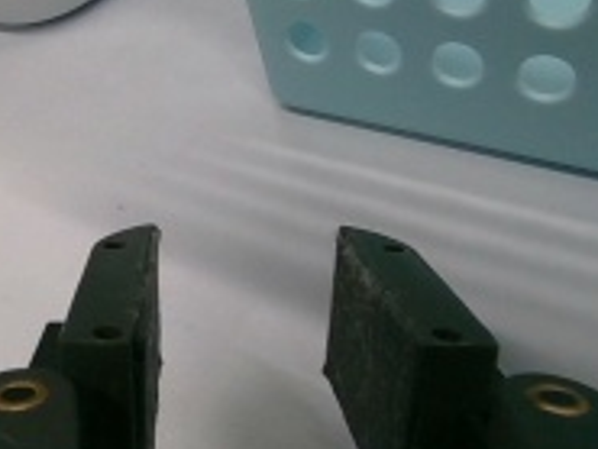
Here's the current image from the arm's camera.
[request] Of the two, the spot at column 137, row 382 and the spot at column 224, row 40, which one is farther back? Reply in plain English.
[reply] The spot at column 224, row 40 is the farther one.
[request] Of the spot at column 502, row 285 and the spot at column 137, row 373, which is a longer way from the camera? Reply in plain English.
[reply] Farther: the spot at column 502, row 285
[request] Depth estimate for the spot at column 315, row 198, please. Reply in plain English.
[reply] It's about 0.147 metres away.
[request] Which one is deeper in the image, the spot at column 247, row 82 or the spot at column 486, row 431? Reply in plain English.
[reply] It's the spot at column 247, row 82.
